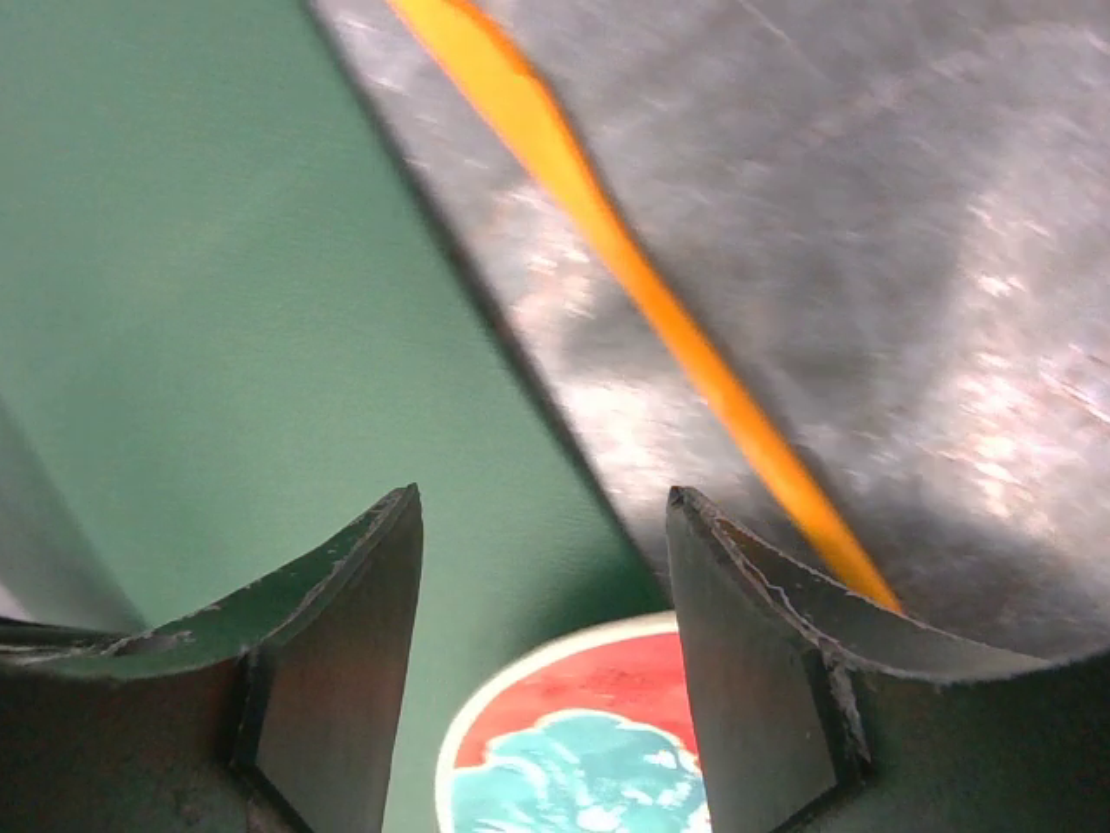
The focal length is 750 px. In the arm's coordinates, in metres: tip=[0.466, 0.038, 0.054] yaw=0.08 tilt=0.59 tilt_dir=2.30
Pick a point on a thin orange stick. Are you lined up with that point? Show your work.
Thin orange stick: at (476, 52)
Spot straight below the gripper: (606, 424)
Error right in the picture ≈ -0.030 m
Error up in the picture ≈ 0.082 m
Picture right, in the arm's axes = (cos(yaw), sin(yaw)) = (cos(0.08), sin(0.08)) = (0.997, 0.080)
Picture up, in the arm's axes = (-sin(yaw), cos(yaw)) = (-0.080, 0.997)
Move = error right * picture right + error up * picture up = -0.030 * (0.997, 0.080) + 0.082 * (-0.080, 0.997) = (-0.036, 0.079) m
Goal = tip + move = (0.466, 0.038) + (-0.036, 0.079) = (0.430, 0.117) m
Distance to move = sqrt((-0.036)^2 + 0.079^2) = 0.087 m
Lined up (within 0.02 m)? 0.087 >= 0.02, so no
